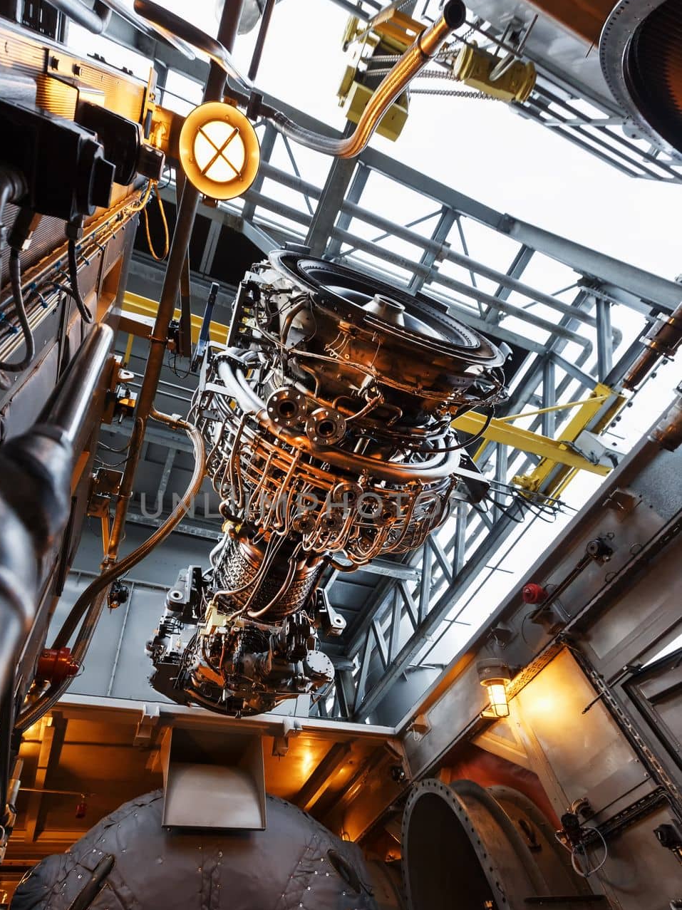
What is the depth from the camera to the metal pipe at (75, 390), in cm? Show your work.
Edges: (112, 329), (55, 428)
Real size across the line of sight ≈ 17.4 cm
Size in pixels = √((112 − 55)² + (428 − 329)²) = 114 px
Focal length ≈ 560 px
Distance from the camera = focal length × real size / size in pixels = 560 × 17.4 / 114 = 85.5 cm
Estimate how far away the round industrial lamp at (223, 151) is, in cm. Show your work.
Edges: (218, 102), (218, 202)
Real size across the line of sight ≈ 32.7 cm
Size in pixels = 202 − 102 = 100 px
Distance from the camera = focal length × real size / size in pixels = 560 × 32.7 / 100 = 183.1 cm
